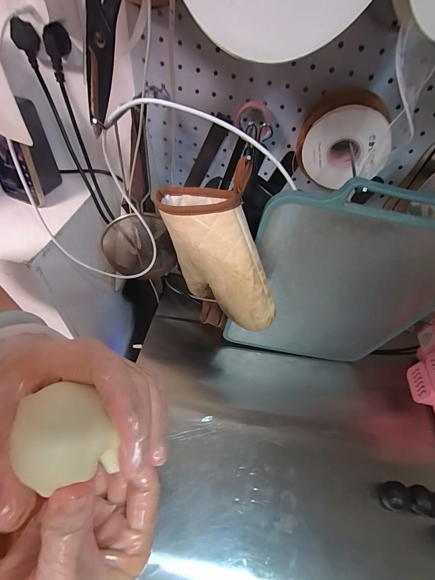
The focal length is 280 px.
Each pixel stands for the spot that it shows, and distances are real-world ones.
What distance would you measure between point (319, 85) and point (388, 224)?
215 millimetres

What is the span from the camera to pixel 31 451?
0.12 m

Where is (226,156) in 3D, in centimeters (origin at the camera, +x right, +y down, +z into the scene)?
(1.4, -22.3, 46.2)

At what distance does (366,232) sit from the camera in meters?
0.31

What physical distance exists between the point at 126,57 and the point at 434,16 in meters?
0.37

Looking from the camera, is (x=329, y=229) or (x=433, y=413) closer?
(x=329, y=229)

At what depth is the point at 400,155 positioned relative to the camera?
407 millimetres

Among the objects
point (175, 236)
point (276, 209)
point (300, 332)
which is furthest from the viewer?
point (300, 332)

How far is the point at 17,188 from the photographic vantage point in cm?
44.1

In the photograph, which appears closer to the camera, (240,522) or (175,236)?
(175,236)

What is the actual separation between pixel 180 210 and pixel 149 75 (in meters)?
0.23

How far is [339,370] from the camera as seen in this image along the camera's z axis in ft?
1.96

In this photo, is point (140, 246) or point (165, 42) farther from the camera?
point (140, 246)

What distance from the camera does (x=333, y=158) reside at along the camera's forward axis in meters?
0.37

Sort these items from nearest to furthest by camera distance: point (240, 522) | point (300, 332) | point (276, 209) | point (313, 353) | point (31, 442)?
1. point (31, 442)
2. point (276, 209)
3. point (240, 522)
4. point (300, 332)
5. point (313, 353)

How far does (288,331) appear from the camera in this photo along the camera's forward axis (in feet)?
1.68

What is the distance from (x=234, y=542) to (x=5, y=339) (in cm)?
40.9

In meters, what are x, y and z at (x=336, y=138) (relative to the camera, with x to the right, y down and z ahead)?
(0.147, -0.187, 0.340)

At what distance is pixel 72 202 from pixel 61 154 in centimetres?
12.8

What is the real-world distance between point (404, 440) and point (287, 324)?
0.37m

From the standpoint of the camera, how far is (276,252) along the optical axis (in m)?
0.36

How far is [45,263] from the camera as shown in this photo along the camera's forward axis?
0.41 meters

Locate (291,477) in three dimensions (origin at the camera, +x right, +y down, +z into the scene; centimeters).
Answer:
(11.9, 30.2, 44.5)
